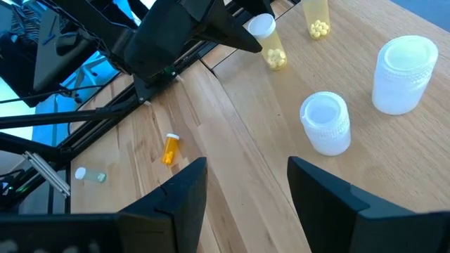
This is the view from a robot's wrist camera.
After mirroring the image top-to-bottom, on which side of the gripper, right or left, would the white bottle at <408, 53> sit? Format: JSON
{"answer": "right"}
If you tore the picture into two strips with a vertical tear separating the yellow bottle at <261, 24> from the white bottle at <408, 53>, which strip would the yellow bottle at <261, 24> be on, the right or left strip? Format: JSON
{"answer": "left"}
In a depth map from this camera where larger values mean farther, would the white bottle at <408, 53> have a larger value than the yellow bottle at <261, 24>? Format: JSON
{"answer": "no"}
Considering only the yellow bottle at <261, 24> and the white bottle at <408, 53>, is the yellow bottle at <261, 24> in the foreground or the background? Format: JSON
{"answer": "the background"}
